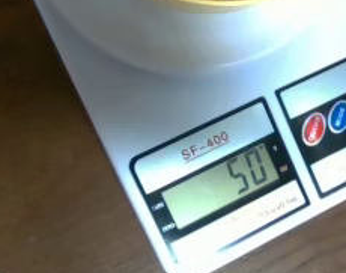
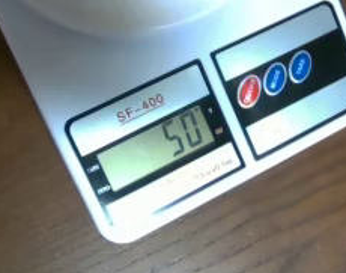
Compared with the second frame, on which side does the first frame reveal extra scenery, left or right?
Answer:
left
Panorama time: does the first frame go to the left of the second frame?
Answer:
yes
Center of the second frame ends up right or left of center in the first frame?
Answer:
right
